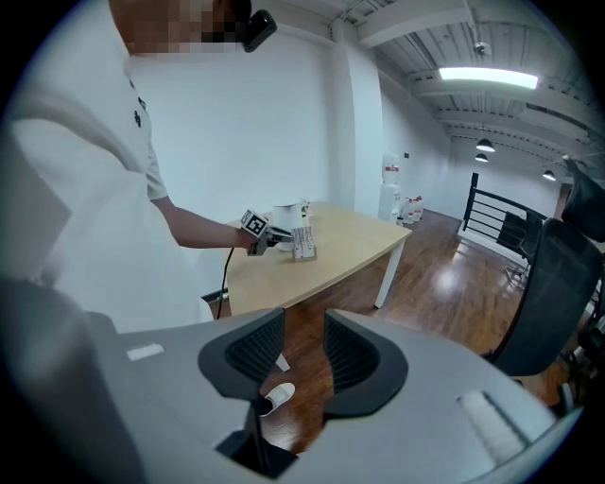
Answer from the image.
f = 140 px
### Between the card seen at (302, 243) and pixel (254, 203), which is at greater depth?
Pixel (254, 203)

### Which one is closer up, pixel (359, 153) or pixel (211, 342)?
Pixel (211, 342)

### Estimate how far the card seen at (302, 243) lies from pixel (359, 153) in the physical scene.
120.6 cm

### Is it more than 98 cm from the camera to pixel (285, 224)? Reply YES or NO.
NO

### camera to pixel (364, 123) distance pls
110.5 cm

